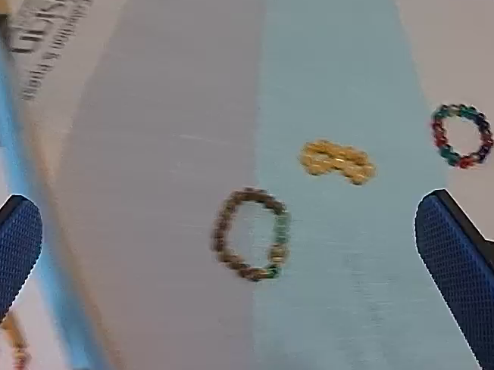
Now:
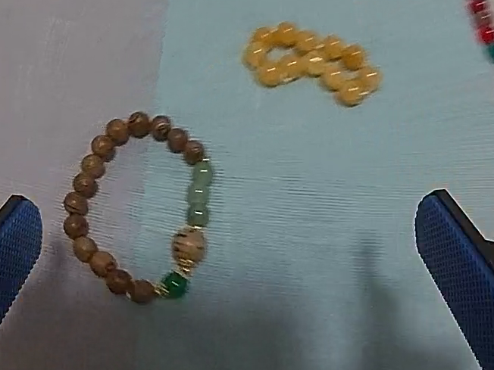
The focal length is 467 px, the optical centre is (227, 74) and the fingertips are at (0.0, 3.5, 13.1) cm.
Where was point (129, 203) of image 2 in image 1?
[245, 233]
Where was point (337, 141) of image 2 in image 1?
[351, 203]
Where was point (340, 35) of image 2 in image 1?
[353, 145]
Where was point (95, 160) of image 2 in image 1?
[227, 211]
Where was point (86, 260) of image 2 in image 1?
[225, 261]
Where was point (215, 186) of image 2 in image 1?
[289, 225]
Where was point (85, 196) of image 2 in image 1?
[223, 229]
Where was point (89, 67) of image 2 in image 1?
[216, 163]
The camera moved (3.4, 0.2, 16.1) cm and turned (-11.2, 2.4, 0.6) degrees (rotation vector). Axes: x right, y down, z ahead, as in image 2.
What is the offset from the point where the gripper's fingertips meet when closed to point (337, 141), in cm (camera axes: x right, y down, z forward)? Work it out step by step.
Same point in image 1: (351, 203)
Lens distortion: too large to triangulate
Depth by eye ≈ 17.3 cm
Right of the camera ≈ 4.2 cm
Down from the camera ≈ 2.6 cm
From the fingertips = (right, down, depth) − fingertips = (4.2, 2.6, 17.3) − (0.0, 3.5, 13.1) = (4.2, -0.9, 4.2) cm
Would closing now pinch that exact spot? no
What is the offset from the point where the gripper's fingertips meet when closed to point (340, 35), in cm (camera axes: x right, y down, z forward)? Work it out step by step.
Same point in image 1: (353, 145)
Lens distortion: too large to triangulate
Depth by eye ≈ 20.1 cm
Right of the camera = (x − centre x) × depth / focal length = (340 − 227) × 20.1 / 467 = 4.9 cm
Down from the camera = (y − centre y) × depth / focal length = (35 − 74) × 20.1 / 467 = -1.7 cm
From the fingertips = (right, down, depth) − fingertips = (4.9, -1.7, 20.1) − (0.0, 3.5, 13.1) = (4.9, -5.2, 7.0) cm
Would closing now pinch that exact spot? no
